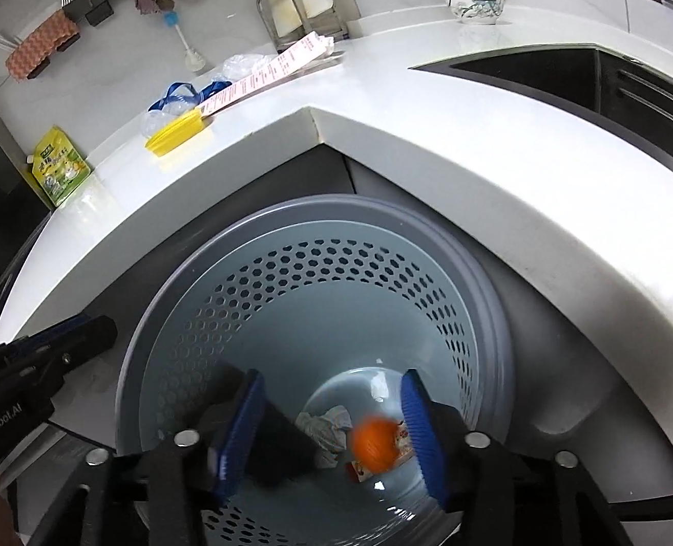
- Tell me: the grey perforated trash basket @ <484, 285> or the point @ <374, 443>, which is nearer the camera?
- The grey perforated trash basket
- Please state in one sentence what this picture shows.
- The picture shows a blue-tipped gripper positioned over a grey perforated basket, with a round orange object in view, beside a white kitchen countertop.
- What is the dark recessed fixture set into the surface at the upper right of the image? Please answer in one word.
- Sink
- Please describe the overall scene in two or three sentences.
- The camera looks down into a round grey basket with a perforated upper wall, which contains some crumpled pale material and a small wrapper, with a blurry round orange object visible above them. Two blue-tipped gripper fingers extend into view from the bottom edge. Around the basket is a white countertop with a dark sink on the right and assorted items, including a yellow-green packet, towards the upper left.
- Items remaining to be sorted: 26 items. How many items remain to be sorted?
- 26 items
